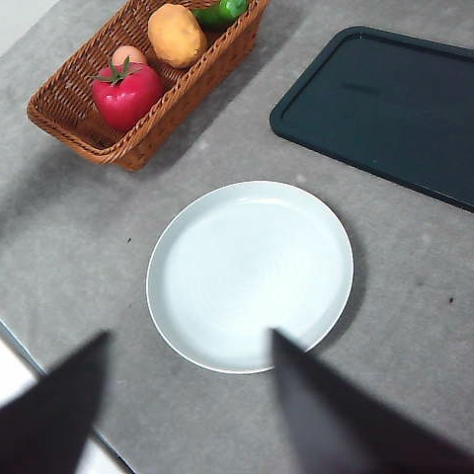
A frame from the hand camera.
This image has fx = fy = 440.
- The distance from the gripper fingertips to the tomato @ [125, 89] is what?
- Close to 44.0 cm.
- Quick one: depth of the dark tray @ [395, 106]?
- Close to 43.6 cm.
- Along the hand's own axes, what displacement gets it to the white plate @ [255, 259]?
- You'd move 6.2 cm right, 9.6 cm down and 26.9 cm forward.
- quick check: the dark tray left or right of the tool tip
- Right, judging by the image.
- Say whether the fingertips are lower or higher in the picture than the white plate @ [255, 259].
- In the picture, the fingertips appear lower than the white plate @ [255, 259].
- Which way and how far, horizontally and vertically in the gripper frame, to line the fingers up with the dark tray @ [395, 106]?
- Aligning the claw with the dark tray @ [395, 106] in the gripper's frame takes 20.2 cm right and 3.2 cm up.
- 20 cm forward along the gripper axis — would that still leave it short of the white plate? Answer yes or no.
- yes
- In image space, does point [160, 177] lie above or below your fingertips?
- Point [160, 177] appears above the fingertips in the picture.
